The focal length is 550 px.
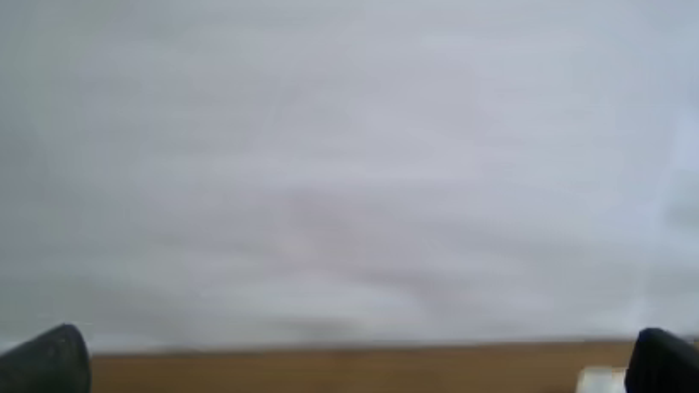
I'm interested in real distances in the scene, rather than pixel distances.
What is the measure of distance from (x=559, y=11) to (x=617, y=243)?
264 millimetres

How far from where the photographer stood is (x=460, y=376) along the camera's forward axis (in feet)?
2.038

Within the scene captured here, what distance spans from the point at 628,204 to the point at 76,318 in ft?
2.070

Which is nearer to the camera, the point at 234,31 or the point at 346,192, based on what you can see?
the point at 234,31

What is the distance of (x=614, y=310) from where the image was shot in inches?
24.83

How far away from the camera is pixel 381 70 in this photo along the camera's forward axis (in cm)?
49.3

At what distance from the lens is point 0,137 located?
0.543m

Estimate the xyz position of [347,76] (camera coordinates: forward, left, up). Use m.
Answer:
(0.497, 0.001, 0.110)

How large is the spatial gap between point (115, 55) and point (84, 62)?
3.1 cm

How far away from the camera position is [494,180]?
1.802ft

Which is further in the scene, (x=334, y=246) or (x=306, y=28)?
(x=334, y=246)

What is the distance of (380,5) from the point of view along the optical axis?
464 millimetres

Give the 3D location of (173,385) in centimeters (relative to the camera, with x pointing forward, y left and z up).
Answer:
(63.9, 19.8, -21.2)

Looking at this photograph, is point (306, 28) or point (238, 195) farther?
point (238, 195)

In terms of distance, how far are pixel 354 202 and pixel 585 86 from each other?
0.246m

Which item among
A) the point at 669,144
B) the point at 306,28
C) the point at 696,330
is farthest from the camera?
the point at 696,330

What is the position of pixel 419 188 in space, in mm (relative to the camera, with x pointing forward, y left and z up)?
(556, -71, 9)

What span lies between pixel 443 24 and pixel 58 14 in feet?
1.108

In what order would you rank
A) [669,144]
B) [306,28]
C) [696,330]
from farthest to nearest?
[696,330] > [669,144] > [306,28]

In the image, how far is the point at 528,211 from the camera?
56.7cm

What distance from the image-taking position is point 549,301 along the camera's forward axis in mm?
628

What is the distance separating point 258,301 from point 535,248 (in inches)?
12.28

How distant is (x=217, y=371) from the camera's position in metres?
0.652
